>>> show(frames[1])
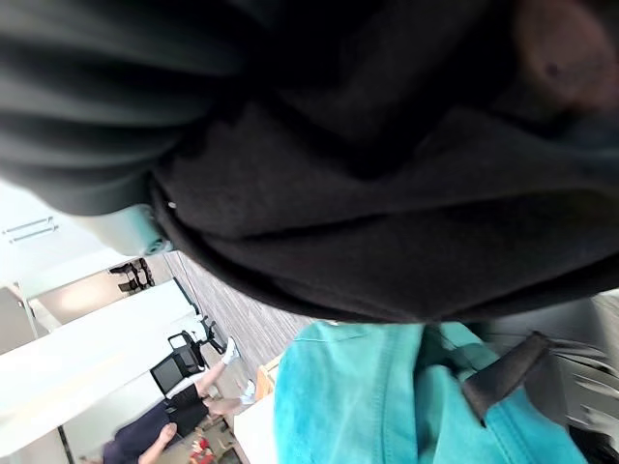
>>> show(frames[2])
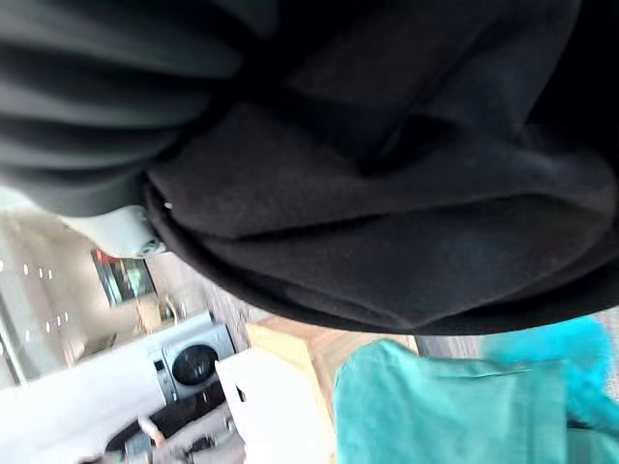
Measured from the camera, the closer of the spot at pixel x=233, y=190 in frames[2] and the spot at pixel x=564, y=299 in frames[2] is the spot at pixel x=233, y=190 in frames[2].
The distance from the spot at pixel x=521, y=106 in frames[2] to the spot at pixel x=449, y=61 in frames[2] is 2.5 centimetres.
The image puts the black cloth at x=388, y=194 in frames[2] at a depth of 6.7 centimetres.
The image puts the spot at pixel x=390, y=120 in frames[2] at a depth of 6.6 centimetres.
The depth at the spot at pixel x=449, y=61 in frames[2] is 6.1 centimetres.
